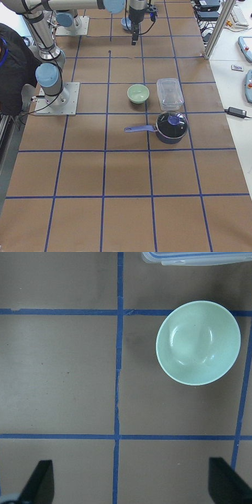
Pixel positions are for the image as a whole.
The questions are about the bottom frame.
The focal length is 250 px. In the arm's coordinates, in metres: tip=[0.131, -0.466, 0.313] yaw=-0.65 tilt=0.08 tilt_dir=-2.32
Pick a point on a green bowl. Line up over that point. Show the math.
Green bowl: at (198, 344)
Where the gripper would land: (118, 373)
Offset right in the image ≈ 0.144 m
Offset up in the image ≈ 0.054 m
Image right, in the arm's axes = (cos(yaw), sin(yaw)) = (cos(-0.65), sin(-0.65)) = (0.796, -0.605)
Image up, in the arm's axes = (-sin(yaw), cos(yaw)) = (0.605, 0.796)
Move = offset right × image right + offset up × image up = 0.144 × (0.796, -0.605) + 0.054 × (0.605, 0.796) = (0.147, -0.044) m
Target = tip + move = (0.131, -0.466) + (0.147, -0.044) = (0.278, -0.510) m
Length of the move = √(0.147² + (-0.044)²) = 0.153 m
Already lined up (within 0.02 m)? 0.153 ≥ 0.02, so no
